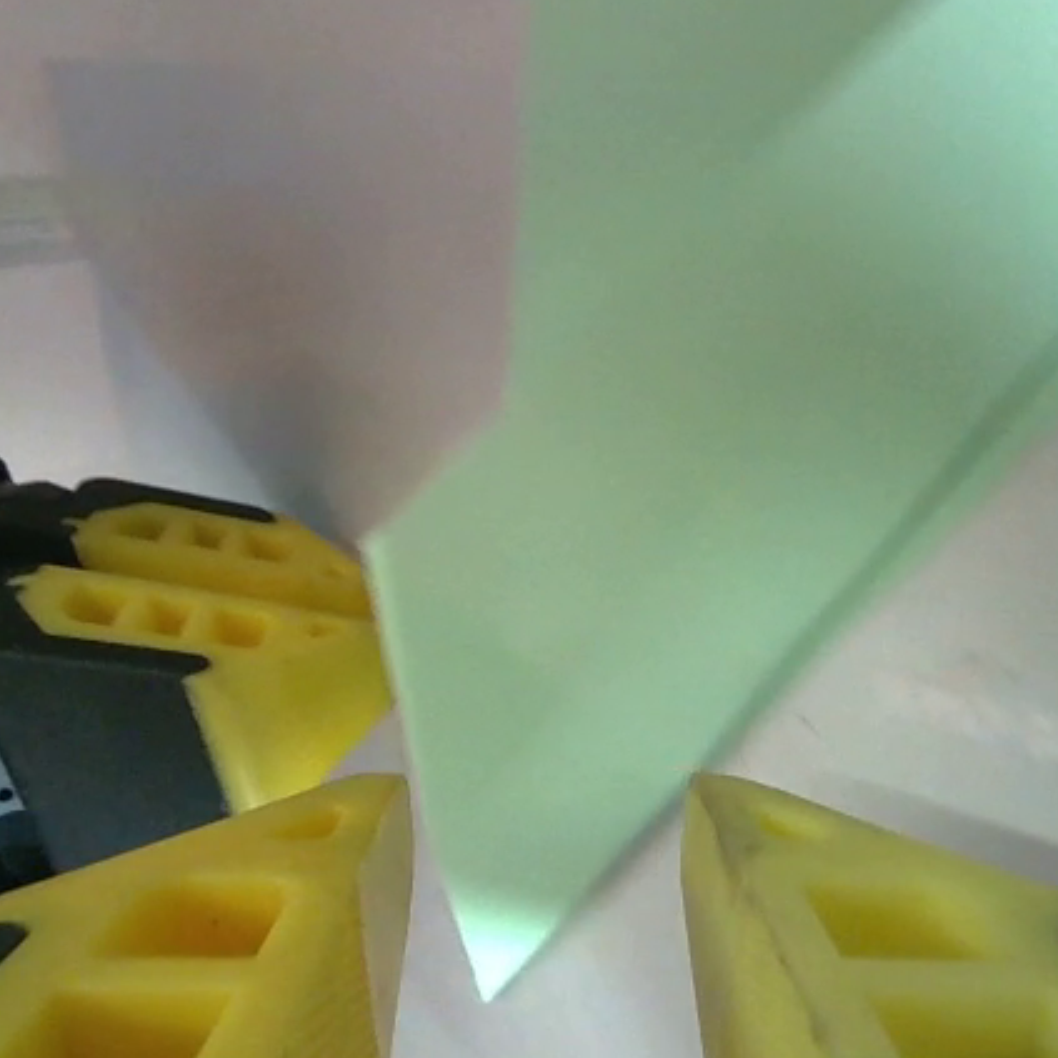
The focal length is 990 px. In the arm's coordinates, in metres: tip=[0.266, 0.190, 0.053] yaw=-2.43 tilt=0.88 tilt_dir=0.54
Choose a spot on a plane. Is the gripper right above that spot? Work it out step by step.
Plane: pixel (741, 496)
Spot straight below the gripper: (816, 675)
Error right in the picture ~ -0.014 m
Error up in the picture ~ 0.020 m
Picture right, in the arm's axes = (cos(yaw), sin(yaw)) = (cos(-2.43), sin(-2.43)) = (-0.757, -0.653)
Picture up, in the arm's axes = (-sin(yaw), cos(yaw)) = (0.653, -0.757)
Move = error right * picture right + error up * picture up = -0.014 * (-0.757, -0.653) + 0.020 * (0.653, -0.757) = (0.024, -0.006) m
Goal = tip + move = (0.266, 0.190) + (0.024, -0.006) = (0.290, 0.184) m
Distance to move = sqrt(0.024**2 + (-0.006)**2) = 0.025 m
Lined up (within 0.02 m)? 0.025 >= 0.02, so no
